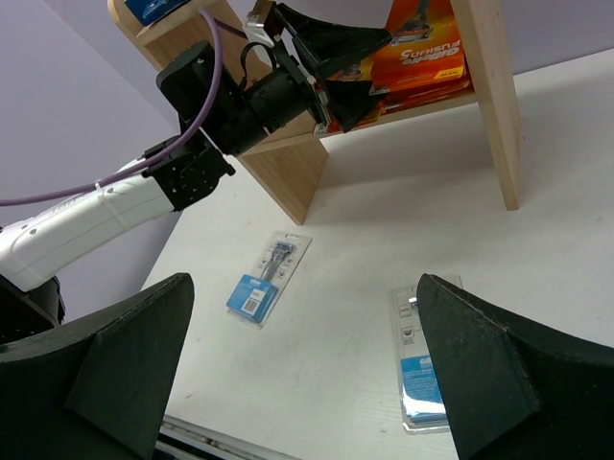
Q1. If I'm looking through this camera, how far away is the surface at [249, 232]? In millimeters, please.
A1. 833 millimeters.

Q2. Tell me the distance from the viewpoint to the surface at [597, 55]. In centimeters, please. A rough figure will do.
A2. Approximately 62 centimeters.

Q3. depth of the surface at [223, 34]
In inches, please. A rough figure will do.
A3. Around 23 inches.

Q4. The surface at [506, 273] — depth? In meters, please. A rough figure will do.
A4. 0.49 meters from the camera.

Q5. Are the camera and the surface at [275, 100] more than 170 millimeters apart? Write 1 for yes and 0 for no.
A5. 1

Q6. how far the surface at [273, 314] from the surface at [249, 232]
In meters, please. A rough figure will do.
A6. 0.24 meters

